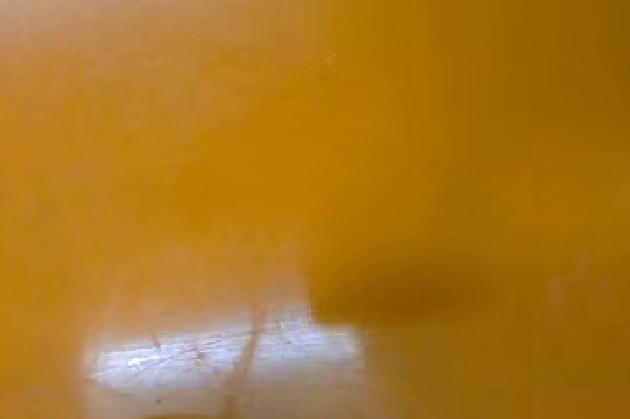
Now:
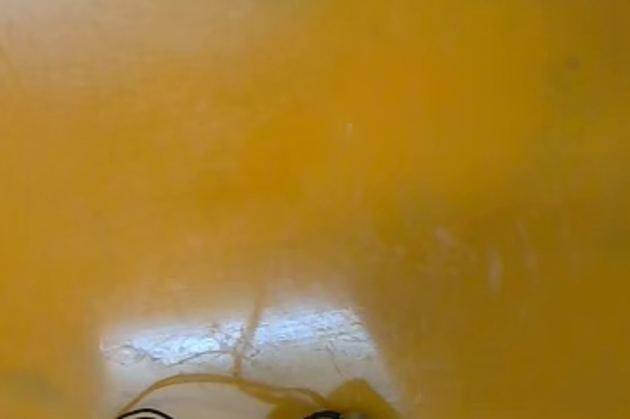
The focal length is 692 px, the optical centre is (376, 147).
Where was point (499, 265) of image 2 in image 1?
[562, 288]
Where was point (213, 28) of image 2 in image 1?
out of view
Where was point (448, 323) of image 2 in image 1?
[494, 360]
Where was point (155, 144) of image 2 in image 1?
[126, 123]
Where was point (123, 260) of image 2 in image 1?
[86, 271]
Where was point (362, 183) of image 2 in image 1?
[391, 179]
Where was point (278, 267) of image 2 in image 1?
[281, 285]
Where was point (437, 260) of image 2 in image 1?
[484, 280]
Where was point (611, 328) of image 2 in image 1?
out of view
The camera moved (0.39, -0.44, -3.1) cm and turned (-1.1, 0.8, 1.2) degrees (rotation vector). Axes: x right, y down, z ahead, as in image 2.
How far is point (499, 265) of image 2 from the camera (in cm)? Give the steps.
Same point in image 1: (562, 288)
Lens distortion: small
With the camera's turn undone = (562, 288) rotated by (1.1, -0.8, -1.2) degrees = (554, 270)
Parallax in x = 554 - 499 = 55 px
Pixels from centre = 554 - 376 = 178 px
Depth = (focal length · move right - pixels from centre · move ahead) / parallax = (692 · 0.39 - 178 · (-3.1)) / 55 = (269.88 - (-551.8)) / 55 = 821.68 / 55 = 14.9 cm
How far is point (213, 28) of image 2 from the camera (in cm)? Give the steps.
Same point in image 1: out of view, so can't triangulate
Depth by eye ≈ 12.7 cm
